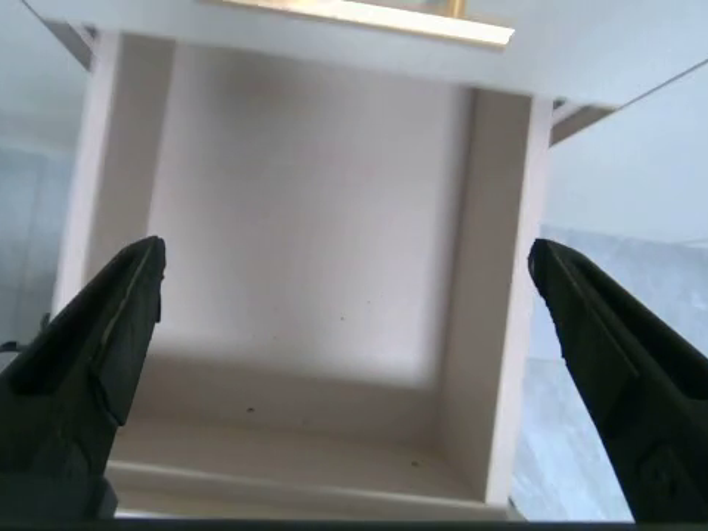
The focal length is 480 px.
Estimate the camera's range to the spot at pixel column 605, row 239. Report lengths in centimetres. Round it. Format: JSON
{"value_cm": 96}
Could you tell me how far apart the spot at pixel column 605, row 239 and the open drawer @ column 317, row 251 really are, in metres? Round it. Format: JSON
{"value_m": 0.69}
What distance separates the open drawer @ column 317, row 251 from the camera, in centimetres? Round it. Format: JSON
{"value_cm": 52}
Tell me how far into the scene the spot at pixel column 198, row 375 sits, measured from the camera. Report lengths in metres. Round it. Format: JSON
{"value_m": 0.48}
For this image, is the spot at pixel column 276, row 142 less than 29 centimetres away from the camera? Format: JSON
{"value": false}
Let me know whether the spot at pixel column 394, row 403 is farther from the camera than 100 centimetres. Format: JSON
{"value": false}
